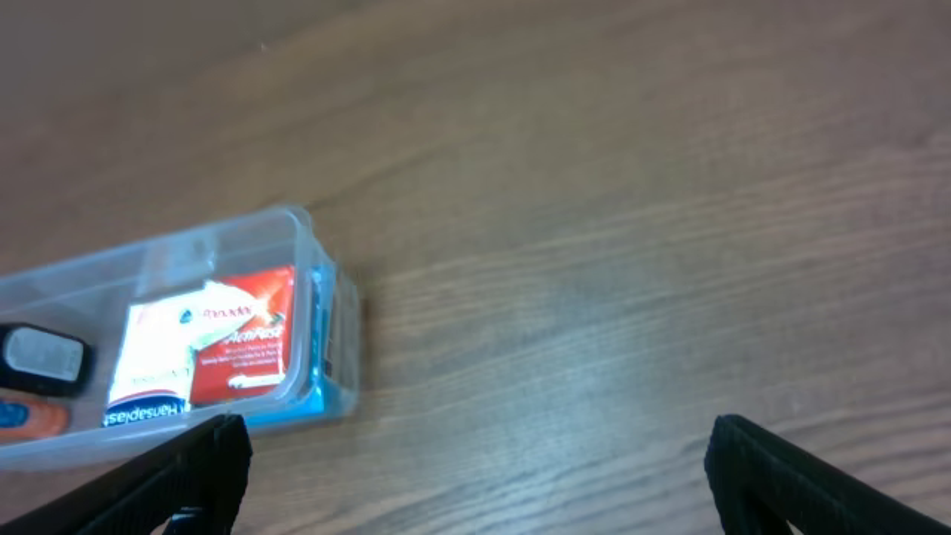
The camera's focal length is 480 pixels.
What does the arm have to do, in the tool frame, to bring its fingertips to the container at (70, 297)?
Move the gripper 32 cm left, 11 cm down and 26 cm forward.
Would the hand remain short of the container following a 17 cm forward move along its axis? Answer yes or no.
yes
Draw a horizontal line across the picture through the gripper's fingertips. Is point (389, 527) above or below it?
In the picture, point (389, 527) is below the gripper's fingertips.
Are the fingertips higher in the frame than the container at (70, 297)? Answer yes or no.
No.
